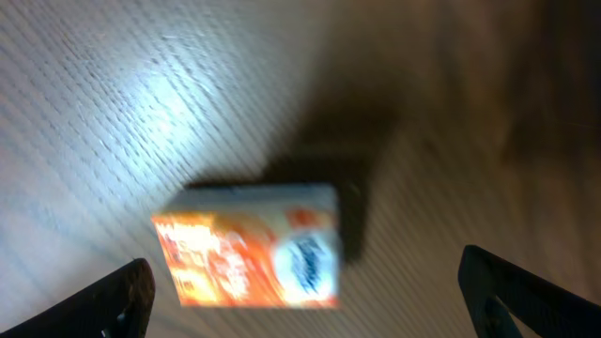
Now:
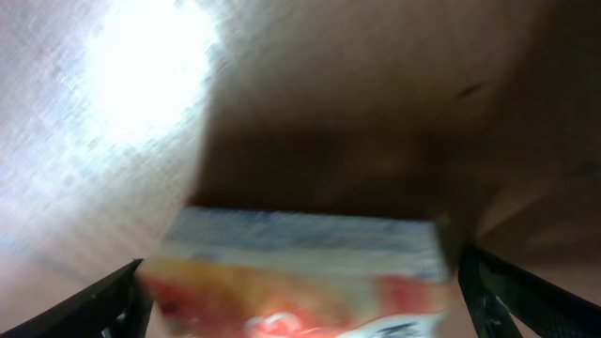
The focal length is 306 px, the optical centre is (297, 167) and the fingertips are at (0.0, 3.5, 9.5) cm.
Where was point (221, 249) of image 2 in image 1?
[199, 203]
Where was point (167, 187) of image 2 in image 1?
[176, 179]
